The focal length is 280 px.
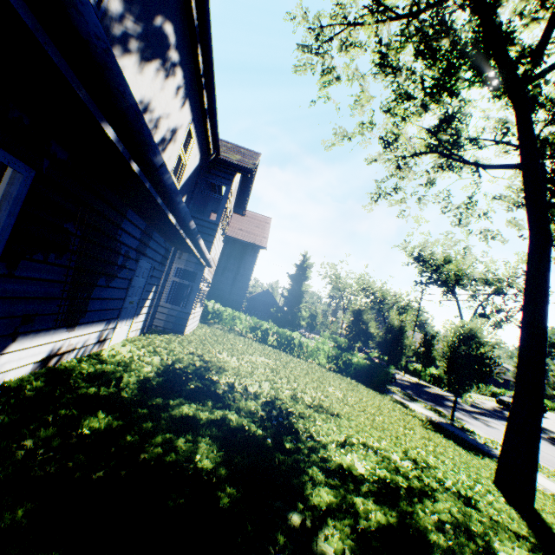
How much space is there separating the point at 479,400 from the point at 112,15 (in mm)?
41807

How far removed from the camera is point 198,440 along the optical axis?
364 cm

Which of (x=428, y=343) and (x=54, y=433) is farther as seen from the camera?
(x=428, y=343)

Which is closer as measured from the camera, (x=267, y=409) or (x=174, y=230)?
(x=174, y=230)

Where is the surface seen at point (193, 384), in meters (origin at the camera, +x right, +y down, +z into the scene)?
(-1.73, 2.22, 5.74)

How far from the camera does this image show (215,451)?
11.7 ft

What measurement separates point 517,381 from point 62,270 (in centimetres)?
1107

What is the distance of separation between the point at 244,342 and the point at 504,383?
5185 centimetres

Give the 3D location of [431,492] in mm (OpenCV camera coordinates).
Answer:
(2745, 3828, 4949)

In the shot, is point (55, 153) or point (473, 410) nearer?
point (55, 153)

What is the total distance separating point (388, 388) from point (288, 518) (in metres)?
19.6

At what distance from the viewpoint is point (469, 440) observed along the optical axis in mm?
13258

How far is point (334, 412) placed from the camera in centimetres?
792

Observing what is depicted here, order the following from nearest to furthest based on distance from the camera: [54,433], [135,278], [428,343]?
1. [54,433]
2. [135,278]
3. [428,343]

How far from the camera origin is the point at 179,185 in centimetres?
807

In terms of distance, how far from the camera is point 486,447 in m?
12.9

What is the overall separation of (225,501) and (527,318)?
9.40 m

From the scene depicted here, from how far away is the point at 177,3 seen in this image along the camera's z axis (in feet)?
15.8

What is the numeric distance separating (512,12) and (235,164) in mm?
9439

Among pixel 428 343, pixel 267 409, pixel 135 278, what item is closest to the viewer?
pixel 267 409

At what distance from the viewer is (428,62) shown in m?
11.2

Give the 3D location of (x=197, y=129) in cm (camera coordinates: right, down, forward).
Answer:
(-235, -433, 812)

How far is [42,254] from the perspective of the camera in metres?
3.45
